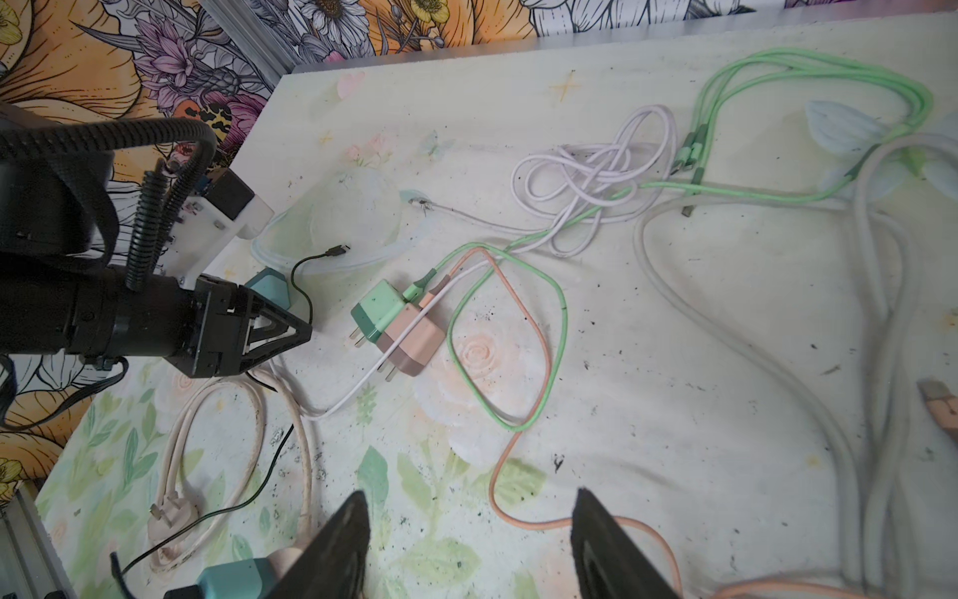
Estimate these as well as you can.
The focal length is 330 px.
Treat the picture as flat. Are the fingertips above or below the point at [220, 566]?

Above

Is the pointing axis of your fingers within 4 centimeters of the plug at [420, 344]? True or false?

False

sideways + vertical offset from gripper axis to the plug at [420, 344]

Left 3.7 centimeters, then down 5.5 centimeters

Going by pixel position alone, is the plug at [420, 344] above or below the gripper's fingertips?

Above

